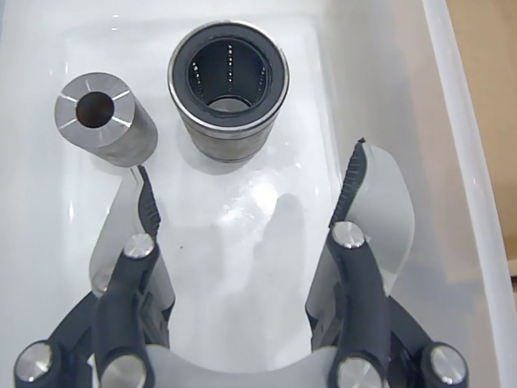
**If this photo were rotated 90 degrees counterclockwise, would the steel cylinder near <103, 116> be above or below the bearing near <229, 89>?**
below

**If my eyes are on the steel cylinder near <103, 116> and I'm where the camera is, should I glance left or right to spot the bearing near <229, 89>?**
right

